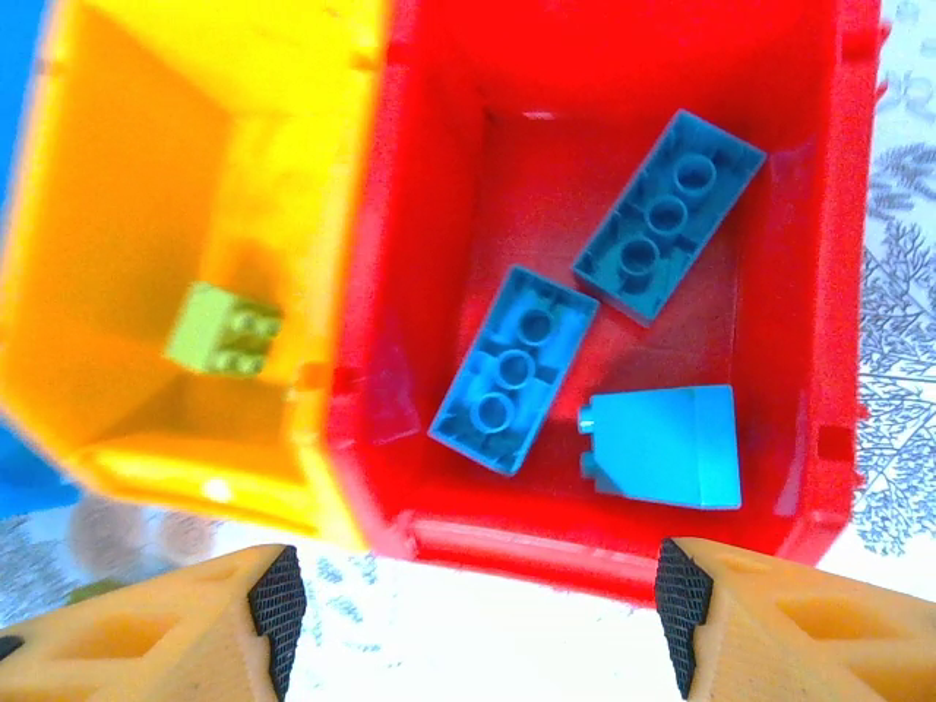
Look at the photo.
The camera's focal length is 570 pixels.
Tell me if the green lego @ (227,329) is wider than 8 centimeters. Nope
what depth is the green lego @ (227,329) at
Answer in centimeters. 21.0
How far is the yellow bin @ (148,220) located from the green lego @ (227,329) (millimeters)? 56
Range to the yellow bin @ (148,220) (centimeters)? 21.8
